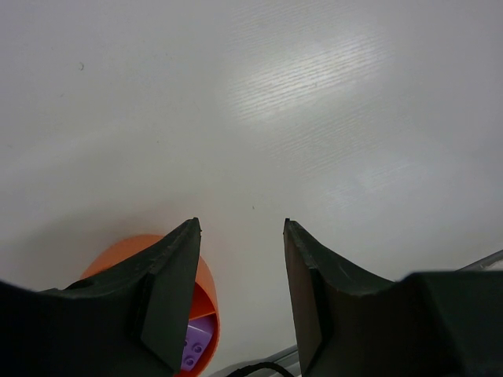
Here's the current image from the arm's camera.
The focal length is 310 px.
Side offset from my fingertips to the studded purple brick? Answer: Approximately 4.6 cm left.
